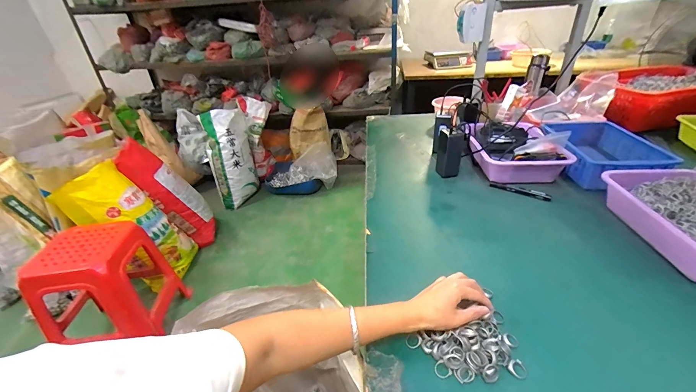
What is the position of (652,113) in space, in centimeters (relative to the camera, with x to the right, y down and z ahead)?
(103.2, -27.8, 103.9)

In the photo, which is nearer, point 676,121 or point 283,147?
point 676,121

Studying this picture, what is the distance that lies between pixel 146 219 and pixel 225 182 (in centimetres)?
76.5

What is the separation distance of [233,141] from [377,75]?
3.847ft

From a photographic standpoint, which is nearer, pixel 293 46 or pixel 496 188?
pixel 496 188

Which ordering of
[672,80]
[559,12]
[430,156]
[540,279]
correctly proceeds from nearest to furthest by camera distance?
[540,279], [430,156], [672,80], [559,12]

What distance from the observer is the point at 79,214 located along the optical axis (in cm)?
140.7

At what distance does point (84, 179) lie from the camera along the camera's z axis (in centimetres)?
140.5

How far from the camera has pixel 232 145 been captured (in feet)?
7.106

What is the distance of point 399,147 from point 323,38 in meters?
1.684

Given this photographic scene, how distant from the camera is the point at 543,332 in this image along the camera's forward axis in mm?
467

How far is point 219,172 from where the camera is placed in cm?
221.2

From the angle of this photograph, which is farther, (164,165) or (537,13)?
(537,13)

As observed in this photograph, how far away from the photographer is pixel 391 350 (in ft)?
1.486

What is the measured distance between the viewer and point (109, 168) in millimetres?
1472

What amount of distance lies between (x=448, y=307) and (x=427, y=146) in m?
0.764

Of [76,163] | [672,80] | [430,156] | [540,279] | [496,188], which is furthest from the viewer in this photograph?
[76,163]

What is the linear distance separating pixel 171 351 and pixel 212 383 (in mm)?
44

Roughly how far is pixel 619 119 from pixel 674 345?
3.162 feet

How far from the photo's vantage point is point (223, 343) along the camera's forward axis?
30.4cm

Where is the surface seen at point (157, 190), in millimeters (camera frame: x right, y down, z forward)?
(-1089, -30, 1756)

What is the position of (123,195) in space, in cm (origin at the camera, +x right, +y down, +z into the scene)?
(-108.9, -0.5, 149.0)

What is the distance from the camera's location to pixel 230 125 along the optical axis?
7.245ft
